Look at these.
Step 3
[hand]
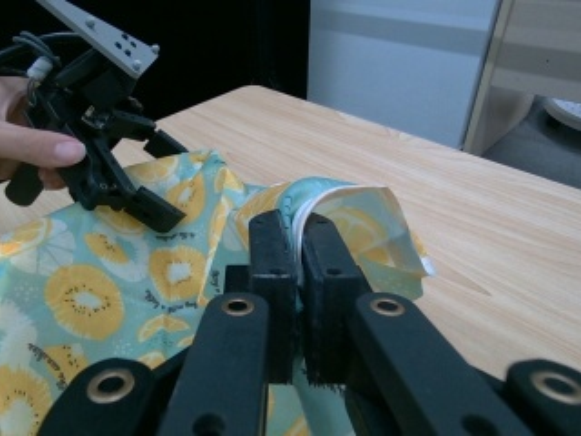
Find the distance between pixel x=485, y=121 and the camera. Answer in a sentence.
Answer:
The distance between the camera and pixel x=485, y=121 comes out to 56.7 in.
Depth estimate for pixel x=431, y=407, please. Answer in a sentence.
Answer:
The depth of pixel x=431, y=407 is 1.9 in.
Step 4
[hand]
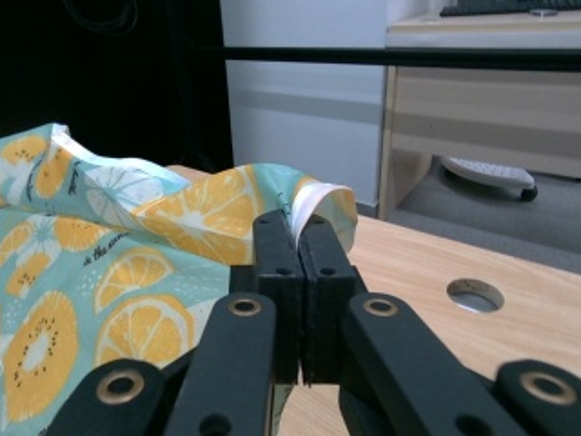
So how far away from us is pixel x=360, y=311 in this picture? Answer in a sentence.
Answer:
Pixel x=360, y=311 appears at a camera distance of 2.7 in.
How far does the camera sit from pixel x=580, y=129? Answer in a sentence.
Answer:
Pixel x=580, y=129 is at a depth of 46.6 in.
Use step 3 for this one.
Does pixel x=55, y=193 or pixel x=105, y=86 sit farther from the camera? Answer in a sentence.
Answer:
Measured from the camera, the farther of pixel x=55, y=193 and pixel x=105, y=86 is pixel x=55, y=193.
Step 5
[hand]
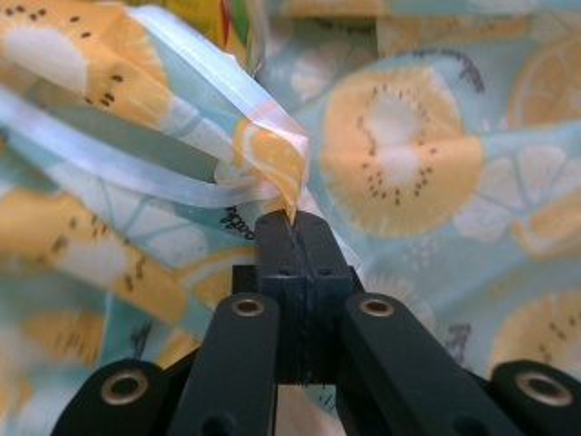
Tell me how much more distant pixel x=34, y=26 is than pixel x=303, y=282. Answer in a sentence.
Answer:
Pixel x=34, y=26 sits deeper in the scene than pixel x=303, y=282, by 1.0 in.
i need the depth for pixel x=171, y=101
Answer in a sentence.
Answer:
The distance from the camera to pixel x=171, y=101 is 4.4 in.
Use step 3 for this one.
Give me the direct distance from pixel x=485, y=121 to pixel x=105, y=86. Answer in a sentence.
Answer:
The distance from pixel x=485, y=121 to pixel x=105, y=86 is 57.0 in.
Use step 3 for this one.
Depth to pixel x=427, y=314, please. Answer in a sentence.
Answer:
Relative to the camera, pixel x=427, y=314 sits at a depth of 11.6 in.
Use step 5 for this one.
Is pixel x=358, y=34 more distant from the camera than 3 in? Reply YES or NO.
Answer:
YES
